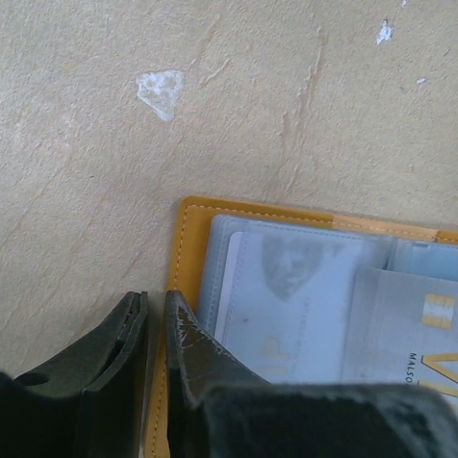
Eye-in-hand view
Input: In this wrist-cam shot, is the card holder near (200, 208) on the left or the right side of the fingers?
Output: Right
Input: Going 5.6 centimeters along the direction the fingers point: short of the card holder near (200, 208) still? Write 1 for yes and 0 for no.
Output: 0
